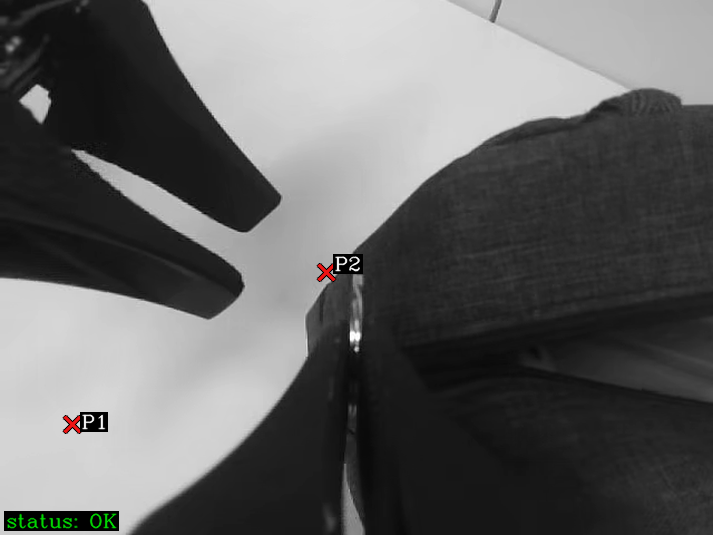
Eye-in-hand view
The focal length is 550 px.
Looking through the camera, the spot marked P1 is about 306 mm away.
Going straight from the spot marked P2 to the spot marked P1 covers 173 mm.
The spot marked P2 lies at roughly 374 mm from the camera.
